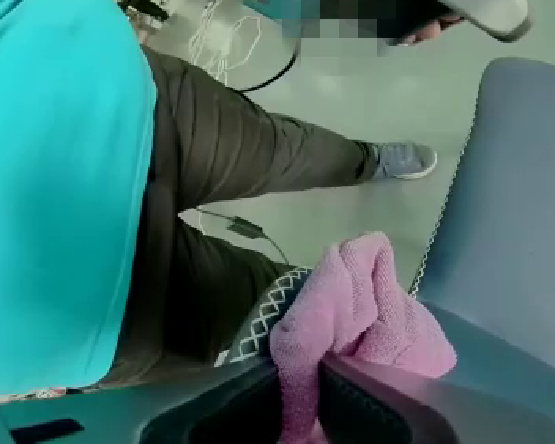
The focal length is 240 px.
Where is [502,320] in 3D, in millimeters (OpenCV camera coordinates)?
(256, 111, 190)

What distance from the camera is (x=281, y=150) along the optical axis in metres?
0.413

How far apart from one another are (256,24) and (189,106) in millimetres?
1543

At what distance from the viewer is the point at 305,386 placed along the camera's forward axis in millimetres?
80

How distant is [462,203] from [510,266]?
95 millimetres

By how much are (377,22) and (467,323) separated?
1.039ft

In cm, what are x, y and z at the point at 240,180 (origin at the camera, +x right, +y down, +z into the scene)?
(-5.9, -6.7, 37.8)

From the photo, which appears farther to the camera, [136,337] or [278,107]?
[278,107]

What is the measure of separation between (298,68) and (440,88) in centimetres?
68.5

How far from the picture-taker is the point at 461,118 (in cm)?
59.3

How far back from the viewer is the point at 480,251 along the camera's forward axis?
22.0cm

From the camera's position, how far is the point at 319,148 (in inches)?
18.68

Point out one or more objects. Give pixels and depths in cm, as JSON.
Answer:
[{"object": "cloth", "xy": [357, 310], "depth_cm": 9.7}]

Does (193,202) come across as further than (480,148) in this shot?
Yes

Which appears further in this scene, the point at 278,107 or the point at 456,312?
the point at 278,107

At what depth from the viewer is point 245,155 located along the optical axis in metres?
0.360

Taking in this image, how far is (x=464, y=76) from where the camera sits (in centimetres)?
58.0

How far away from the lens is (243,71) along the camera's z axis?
129.9cm
